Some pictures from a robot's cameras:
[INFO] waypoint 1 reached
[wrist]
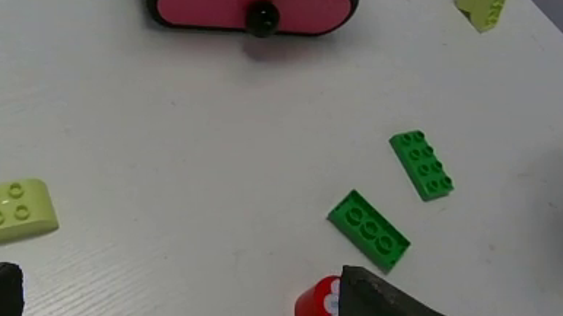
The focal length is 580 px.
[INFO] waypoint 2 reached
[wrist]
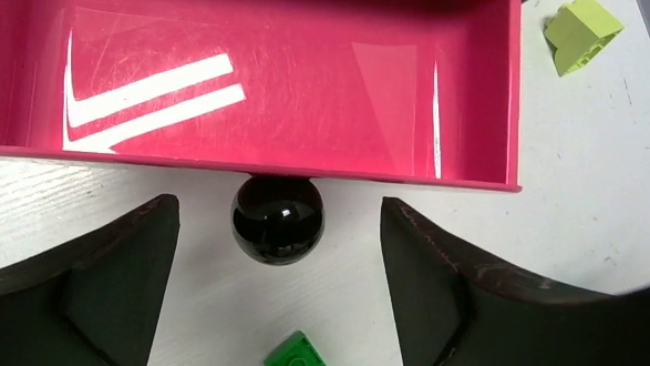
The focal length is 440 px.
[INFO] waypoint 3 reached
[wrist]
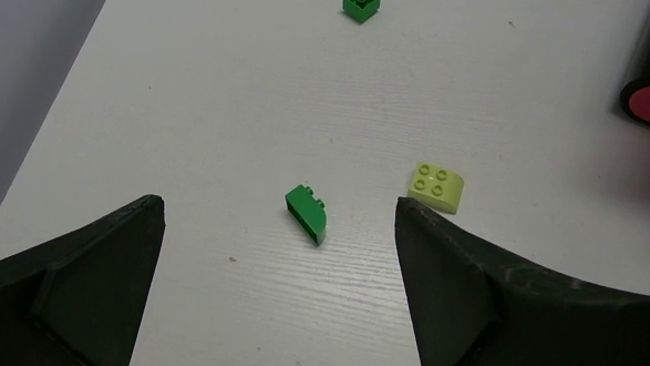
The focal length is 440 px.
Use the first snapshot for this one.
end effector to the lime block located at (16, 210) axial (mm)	151
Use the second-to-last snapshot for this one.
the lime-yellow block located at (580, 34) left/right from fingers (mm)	239 to the right
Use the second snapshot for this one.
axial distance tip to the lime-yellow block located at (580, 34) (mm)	219
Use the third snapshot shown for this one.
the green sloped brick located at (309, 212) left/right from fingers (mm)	19 to the right
